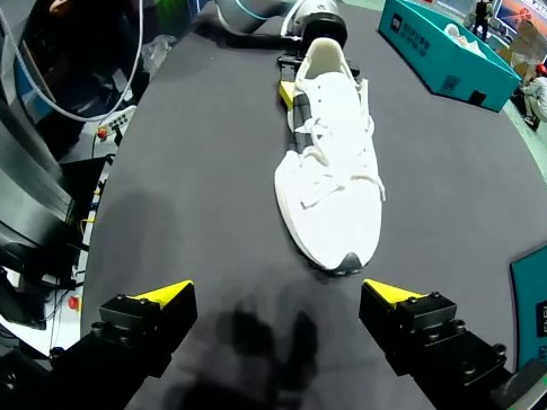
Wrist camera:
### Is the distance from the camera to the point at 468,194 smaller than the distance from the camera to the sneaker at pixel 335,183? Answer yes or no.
no

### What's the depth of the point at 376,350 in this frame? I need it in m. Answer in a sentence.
From the viewpoint of this photo, the point at 376,350 is 0.198 m away.

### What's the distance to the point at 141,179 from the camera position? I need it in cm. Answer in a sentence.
The point at 141,179 has a depth from the camera of 29.0 cm.

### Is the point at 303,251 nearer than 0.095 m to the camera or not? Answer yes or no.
no

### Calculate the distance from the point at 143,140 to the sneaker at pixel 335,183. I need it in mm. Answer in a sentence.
The point at 143,140 and the sneaker at pixel 335,183 are 293 mm apart.

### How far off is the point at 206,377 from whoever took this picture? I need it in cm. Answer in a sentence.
The point at 206,377 sits 18.5 cm from the camera.

